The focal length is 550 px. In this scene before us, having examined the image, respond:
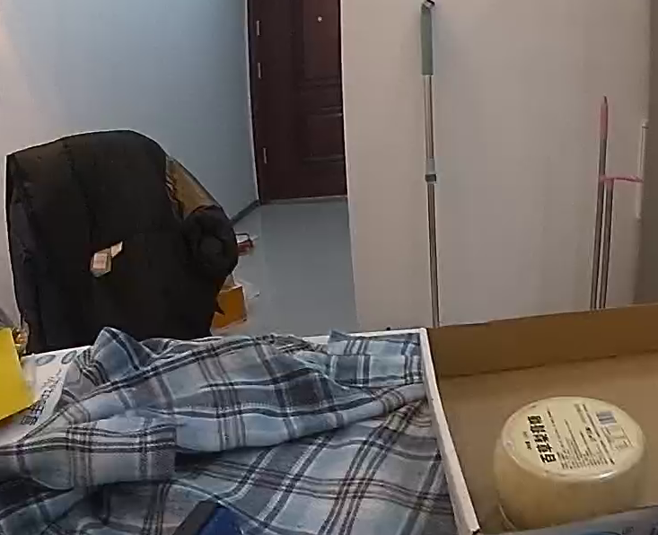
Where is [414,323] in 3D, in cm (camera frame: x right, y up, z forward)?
(28.8, -19.0, 184.7)

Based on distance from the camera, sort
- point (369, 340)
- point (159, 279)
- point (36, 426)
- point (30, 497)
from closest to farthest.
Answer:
point (30, 497)
point (36, 426)
point (369, 340)
point (159, 279)

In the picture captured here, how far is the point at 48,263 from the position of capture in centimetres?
134.3

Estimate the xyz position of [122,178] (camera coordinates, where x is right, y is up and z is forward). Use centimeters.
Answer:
(-55.5, 24.4, 138.3)

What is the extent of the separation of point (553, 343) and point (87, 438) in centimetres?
30.2

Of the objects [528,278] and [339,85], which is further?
[339,85]

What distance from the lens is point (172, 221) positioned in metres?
1.434

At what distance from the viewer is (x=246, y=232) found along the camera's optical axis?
12.635 ft

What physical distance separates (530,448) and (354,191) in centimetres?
157.6

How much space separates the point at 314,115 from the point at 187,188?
9.849ft

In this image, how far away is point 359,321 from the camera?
6.231ft

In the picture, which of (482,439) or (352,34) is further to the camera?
(352,34)

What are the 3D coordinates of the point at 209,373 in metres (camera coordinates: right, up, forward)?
(-0.084, -0.070, 0.369)

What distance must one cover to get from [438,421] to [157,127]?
3043mm

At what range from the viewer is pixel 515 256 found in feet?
5.574

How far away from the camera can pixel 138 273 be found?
4.565 ft

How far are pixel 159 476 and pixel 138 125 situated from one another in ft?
9.240

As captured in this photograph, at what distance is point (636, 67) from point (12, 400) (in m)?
1.733

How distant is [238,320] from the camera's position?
93.15 inches

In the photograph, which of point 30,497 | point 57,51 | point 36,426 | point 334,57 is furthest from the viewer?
point 334,57

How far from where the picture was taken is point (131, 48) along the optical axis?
2626 mm

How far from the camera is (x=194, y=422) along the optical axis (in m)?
0.317

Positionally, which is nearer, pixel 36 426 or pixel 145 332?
pixel 36 426
